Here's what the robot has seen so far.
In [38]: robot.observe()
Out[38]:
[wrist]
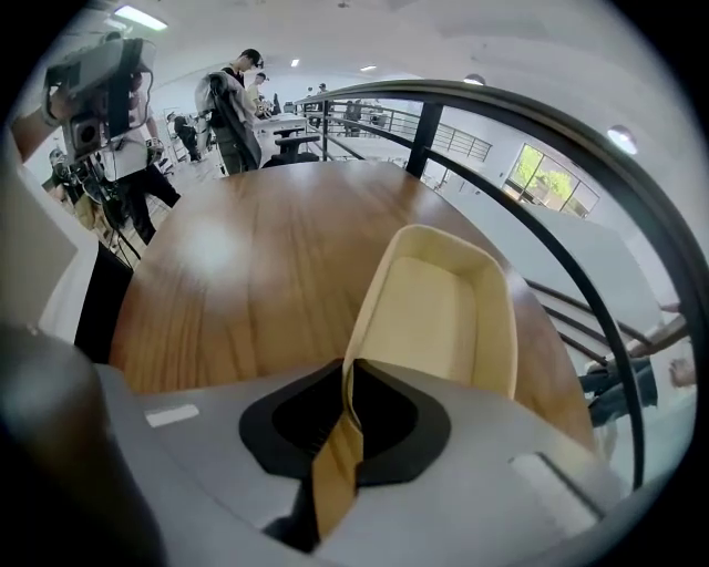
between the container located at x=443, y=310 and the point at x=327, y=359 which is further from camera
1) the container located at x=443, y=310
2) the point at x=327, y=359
1) the container located at x=443, y=310
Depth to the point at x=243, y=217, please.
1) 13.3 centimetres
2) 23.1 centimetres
2) 23.1 centimetres
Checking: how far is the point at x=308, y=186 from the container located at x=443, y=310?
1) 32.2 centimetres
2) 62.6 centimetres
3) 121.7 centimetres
1) 32.2 centimetres
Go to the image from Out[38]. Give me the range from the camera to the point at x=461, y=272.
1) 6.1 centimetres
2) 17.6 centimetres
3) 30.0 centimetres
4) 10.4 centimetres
2) 17.6 centimetres
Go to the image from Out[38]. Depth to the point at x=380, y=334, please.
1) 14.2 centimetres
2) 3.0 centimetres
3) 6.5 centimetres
1) 14.2 centimetres
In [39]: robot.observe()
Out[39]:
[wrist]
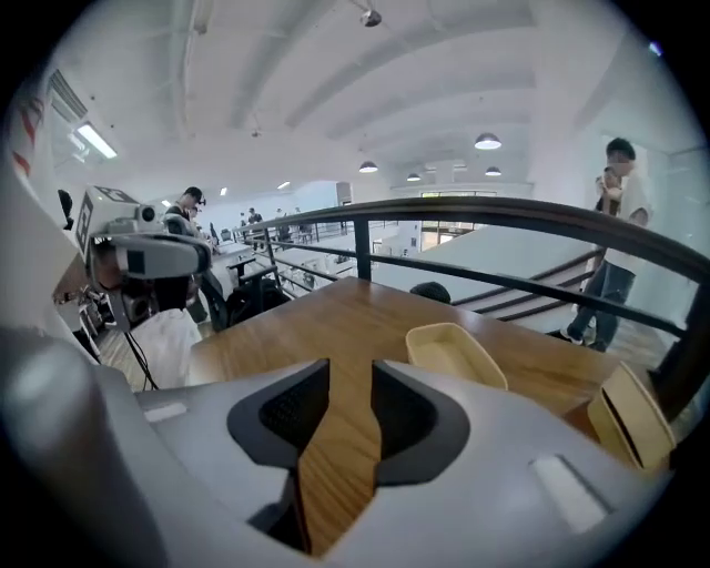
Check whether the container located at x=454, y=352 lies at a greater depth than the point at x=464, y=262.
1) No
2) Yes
1) No
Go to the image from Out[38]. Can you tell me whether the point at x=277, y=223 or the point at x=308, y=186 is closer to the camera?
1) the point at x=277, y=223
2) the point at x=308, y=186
1) the point at x=277, y=223
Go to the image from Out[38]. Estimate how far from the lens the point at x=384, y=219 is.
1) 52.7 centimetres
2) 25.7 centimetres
2) 25.7 centimetres
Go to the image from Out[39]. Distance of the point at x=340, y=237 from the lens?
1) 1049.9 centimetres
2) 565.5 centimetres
2) 565.5 centimetres
